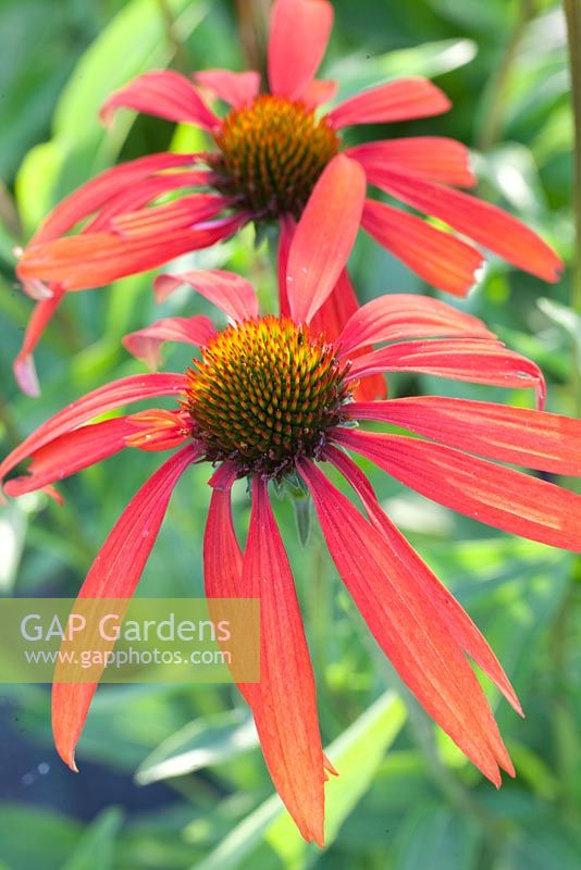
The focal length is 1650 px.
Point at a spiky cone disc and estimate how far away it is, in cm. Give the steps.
Position in the image: (264, 396)
Edge pixels: (204, 444), (330, 346)
Apparent span = sqrt((330 - 204)**2 + (444 - 346)**2) = 160 px
Physical span ~ 2.7 cm
Depth = focal length * physical span / apparent span = 1650 * 2.7 / 160 = 27.8 cm
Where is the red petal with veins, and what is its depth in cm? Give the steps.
Position in the image: (118, 584)
Edge pixels: (59, 754), (189, 444)
Apparent span = sqrt((189 - 59)**2 + (754 - 444)**2) = 336 px
Physical span ~ 5.4 cm
Depth = focal length * physical span / apparent span = 1650 * 5.4 / 336 = 26.5 cm
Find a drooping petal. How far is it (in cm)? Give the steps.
Position in the image: (284, 673)
Edge pixels: (255, 477), (307, 840)
Apparent span = sqrt((307 - 255)**2 + (840 - 477)**2) = 367 px
Physical span ~ 5.4 cm
Depth = focal length * physical span / apparent span = 1650 * 5.4 / 367 = 24.3 cm
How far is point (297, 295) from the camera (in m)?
0.290
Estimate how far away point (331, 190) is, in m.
0.300
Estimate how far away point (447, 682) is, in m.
0.240
